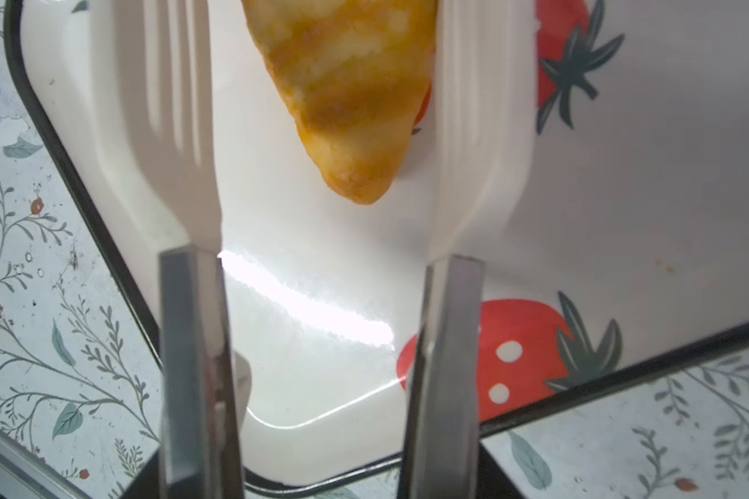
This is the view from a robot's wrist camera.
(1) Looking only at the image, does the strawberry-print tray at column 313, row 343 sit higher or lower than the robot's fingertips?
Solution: The strawberry-print tray at column 313, row 343 is higher in the image.
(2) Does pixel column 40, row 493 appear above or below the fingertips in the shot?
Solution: Pixel column 40, row 493 appears below the fingertips in the shot.
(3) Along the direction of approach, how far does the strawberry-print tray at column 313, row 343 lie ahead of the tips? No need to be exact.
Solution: Roughly 0.06 m ahead of the tips.
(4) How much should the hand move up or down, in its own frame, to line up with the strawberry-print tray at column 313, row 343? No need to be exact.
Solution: Move 0.04 m down.
